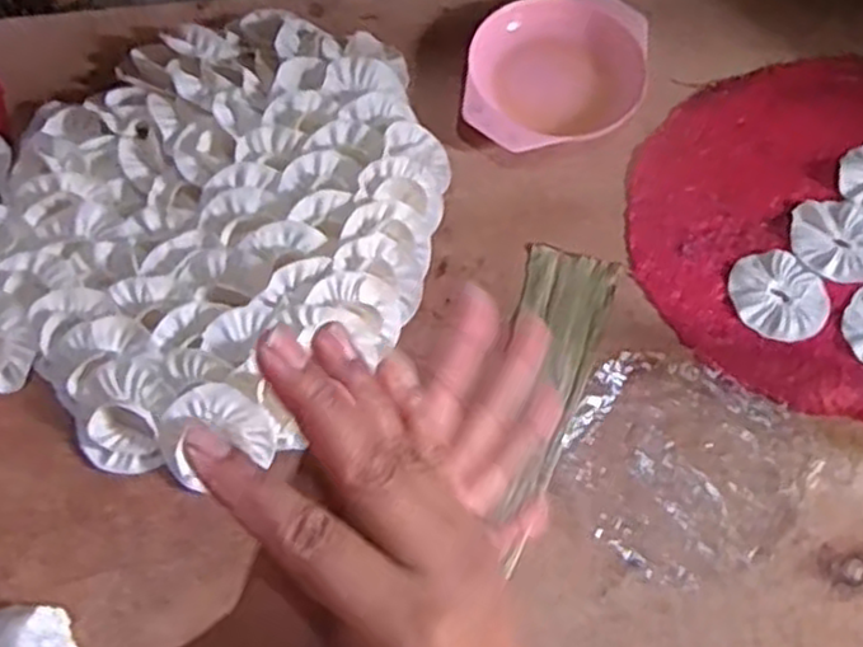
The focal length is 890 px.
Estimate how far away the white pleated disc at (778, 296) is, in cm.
68.9
